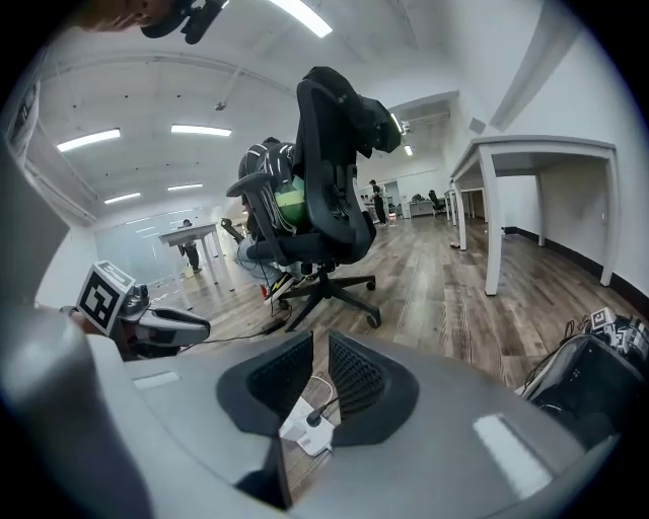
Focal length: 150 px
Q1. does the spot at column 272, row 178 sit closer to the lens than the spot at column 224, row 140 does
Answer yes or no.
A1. Yes

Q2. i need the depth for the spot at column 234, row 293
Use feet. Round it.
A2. Around 5 feet

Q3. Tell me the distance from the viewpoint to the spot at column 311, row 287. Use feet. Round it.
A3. Around 3 feet

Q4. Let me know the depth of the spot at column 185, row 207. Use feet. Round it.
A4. Around 14 feet

